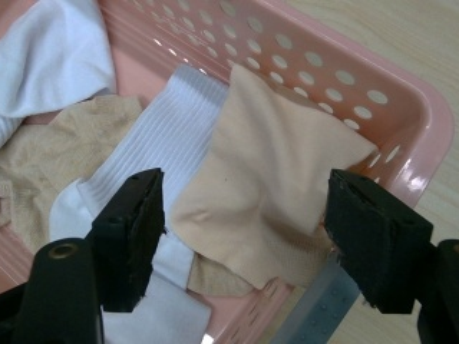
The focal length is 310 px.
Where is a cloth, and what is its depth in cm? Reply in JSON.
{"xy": [273, 187], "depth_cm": 13.2}
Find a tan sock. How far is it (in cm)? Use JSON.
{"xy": [50, 172], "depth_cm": 18.5}
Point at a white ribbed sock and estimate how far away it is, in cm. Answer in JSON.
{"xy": [151, 151], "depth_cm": 18.4}
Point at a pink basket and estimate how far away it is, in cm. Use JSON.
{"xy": [415, 108], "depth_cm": 11.2}
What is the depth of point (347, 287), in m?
0.10
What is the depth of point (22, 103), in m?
0.20
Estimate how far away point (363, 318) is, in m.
0.17
